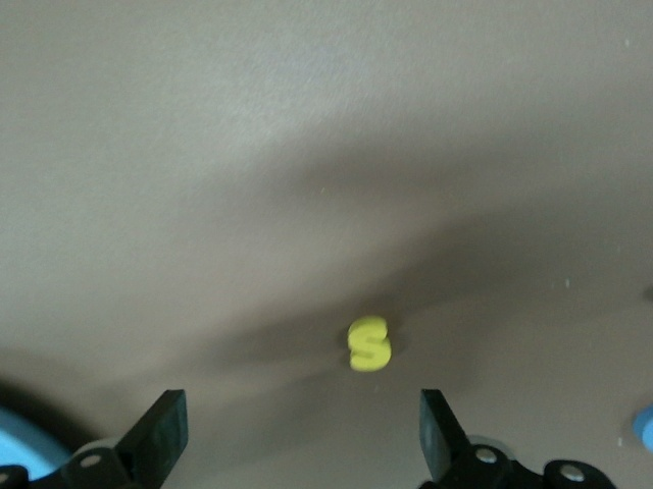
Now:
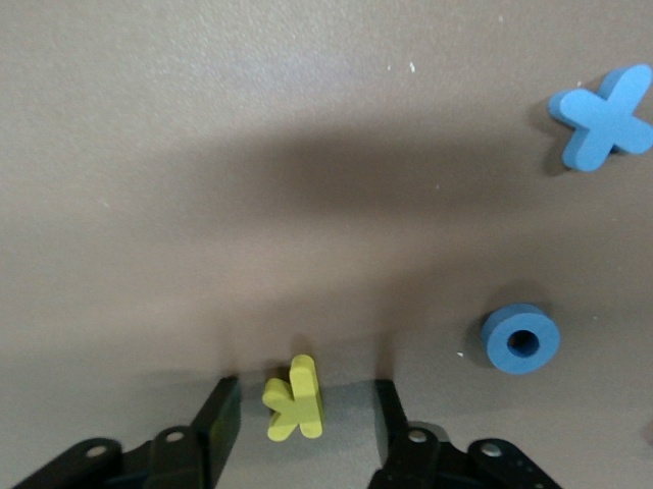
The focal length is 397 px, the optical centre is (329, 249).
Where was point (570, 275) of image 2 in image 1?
out of view
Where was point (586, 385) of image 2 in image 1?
out of view
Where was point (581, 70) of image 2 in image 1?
out of view
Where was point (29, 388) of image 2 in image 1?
out of view
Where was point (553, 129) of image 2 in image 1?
out of view
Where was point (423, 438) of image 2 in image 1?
on the gripper
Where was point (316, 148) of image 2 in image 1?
[509, 333]
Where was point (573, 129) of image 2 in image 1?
out of view
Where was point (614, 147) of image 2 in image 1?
out of view
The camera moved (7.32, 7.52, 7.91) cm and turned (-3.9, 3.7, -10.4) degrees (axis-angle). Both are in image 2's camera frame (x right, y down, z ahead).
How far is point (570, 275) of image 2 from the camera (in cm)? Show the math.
Same point in image 1: out of view, so can't triangulate
Estimated depth ≈ 13.8 cm
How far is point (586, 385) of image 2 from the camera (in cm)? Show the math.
Same point in image 1: out of view, so can't triangulate
Estimated depth ≈ 15.3 cm
